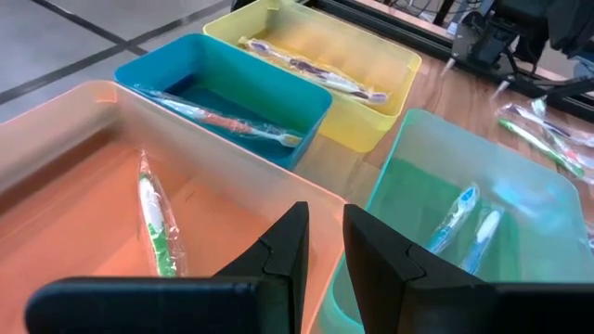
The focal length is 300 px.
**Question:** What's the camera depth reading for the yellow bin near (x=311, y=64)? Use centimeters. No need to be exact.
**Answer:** 46

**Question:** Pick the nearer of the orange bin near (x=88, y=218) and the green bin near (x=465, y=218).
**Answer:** orange bin

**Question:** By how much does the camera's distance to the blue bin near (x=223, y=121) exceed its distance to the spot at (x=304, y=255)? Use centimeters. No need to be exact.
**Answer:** 25

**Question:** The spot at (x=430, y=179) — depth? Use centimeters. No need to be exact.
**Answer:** 37

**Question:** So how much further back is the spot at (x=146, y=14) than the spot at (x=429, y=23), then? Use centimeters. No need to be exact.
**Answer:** 166

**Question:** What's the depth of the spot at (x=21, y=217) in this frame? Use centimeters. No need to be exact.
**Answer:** 24

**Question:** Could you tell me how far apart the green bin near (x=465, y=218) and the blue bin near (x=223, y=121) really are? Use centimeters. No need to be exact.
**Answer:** 29

